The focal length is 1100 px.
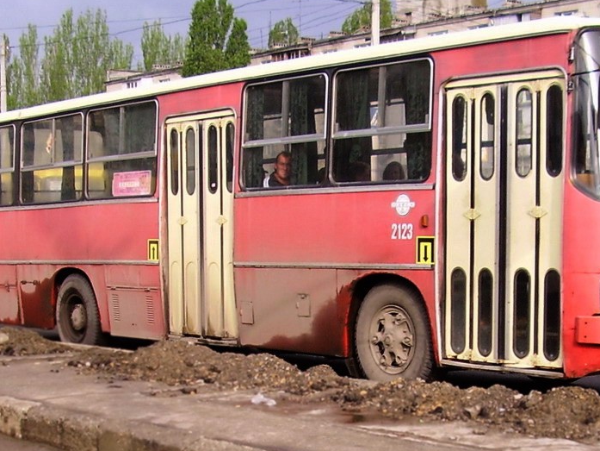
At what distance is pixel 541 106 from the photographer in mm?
8660

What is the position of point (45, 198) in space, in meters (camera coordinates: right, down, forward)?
(-3.38, -0.35, 14.79)

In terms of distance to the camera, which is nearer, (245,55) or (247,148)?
(247,148)

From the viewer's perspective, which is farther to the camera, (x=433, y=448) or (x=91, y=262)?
(x=91, y=262)

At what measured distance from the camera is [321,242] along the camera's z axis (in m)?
10.6

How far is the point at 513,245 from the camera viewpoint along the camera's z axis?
8758mm

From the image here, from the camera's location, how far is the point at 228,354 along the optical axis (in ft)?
34.8

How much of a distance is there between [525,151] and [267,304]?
11.6 feet

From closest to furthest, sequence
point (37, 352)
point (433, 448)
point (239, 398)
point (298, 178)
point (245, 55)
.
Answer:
point (433, 448) < point (239, 398) < point (298, 178) < point (37, 352) < point (245, 55)

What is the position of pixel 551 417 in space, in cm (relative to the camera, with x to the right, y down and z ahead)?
(171, 131, 741)

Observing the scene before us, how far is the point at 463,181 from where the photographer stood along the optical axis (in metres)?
9.25

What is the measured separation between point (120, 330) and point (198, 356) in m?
3.08

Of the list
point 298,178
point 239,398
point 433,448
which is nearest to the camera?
point 433,448

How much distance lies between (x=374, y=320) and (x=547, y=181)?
232cm

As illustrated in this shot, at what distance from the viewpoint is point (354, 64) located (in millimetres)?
10427

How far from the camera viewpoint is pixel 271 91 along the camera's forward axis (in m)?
11.4

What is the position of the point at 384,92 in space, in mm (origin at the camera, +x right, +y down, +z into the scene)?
(774, -1216, 10112)

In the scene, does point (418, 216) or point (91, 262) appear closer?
point (418, 216)

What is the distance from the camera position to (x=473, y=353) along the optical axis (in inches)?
355

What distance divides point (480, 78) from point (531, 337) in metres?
2.23

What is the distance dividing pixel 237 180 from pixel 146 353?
2.08m

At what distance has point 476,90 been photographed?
9229 mm

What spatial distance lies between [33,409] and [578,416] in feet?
13.9
